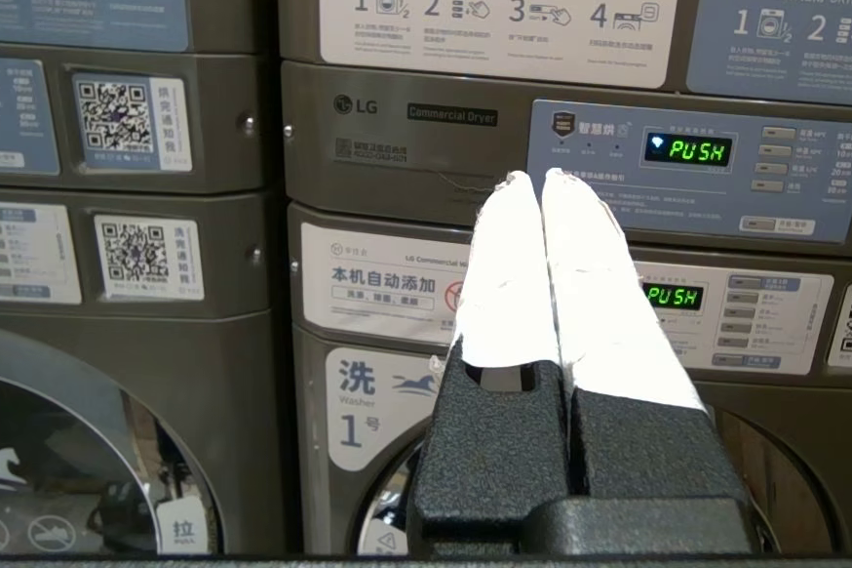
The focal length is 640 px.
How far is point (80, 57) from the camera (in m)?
0.553
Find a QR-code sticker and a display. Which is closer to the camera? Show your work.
QR-code sticker: pixel (148, 247), depth ~ 62.0 cm
Display: pixel (668, 146), depth ~ 52.8 cm
Comparison: 52.8 < 62.0
Closer: display
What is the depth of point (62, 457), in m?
0.716
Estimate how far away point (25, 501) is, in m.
0.736
